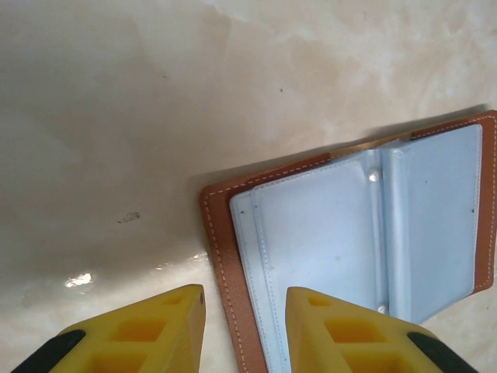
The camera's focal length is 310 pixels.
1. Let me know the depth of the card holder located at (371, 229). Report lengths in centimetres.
13.4 cm
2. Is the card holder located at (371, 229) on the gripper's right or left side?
right
